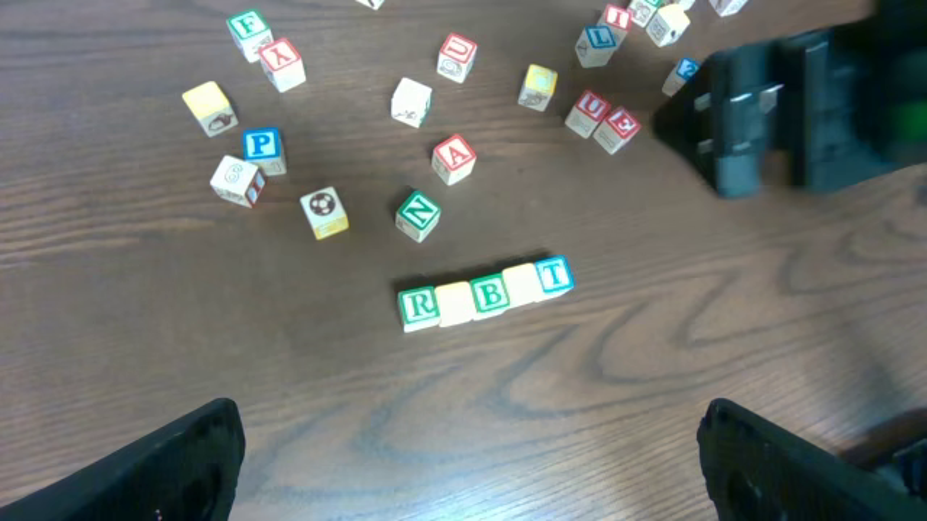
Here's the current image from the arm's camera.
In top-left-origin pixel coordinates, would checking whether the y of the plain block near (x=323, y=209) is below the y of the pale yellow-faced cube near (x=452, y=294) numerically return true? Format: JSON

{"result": "yes"}

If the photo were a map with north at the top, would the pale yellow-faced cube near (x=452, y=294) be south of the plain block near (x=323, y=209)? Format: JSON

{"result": "yes"}

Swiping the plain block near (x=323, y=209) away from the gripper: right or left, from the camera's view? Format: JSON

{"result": "left"}

